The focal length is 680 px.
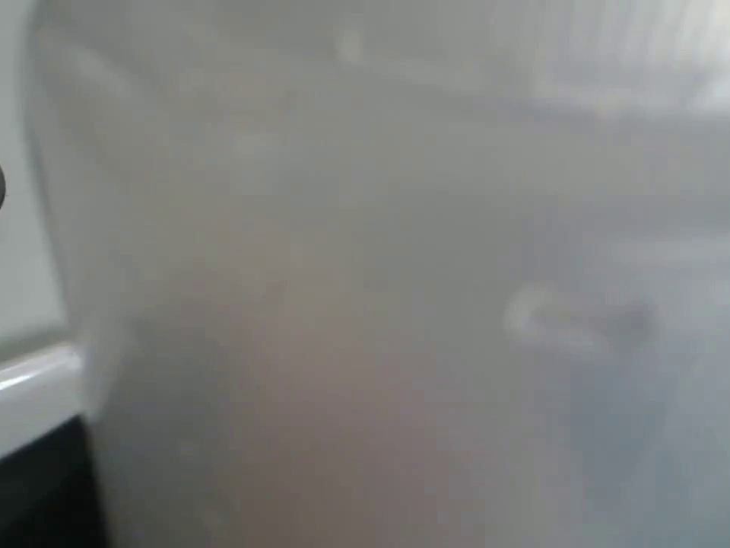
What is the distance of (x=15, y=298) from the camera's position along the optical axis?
0.42 m

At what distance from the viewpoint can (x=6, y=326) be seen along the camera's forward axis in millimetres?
410

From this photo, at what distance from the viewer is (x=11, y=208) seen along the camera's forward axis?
0.46 m

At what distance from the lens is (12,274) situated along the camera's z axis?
0.43m

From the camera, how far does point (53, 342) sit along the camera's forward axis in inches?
16.54

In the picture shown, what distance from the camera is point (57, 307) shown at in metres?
0.44

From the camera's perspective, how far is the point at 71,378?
0.41 metres

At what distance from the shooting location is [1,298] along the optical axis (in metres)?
0.42
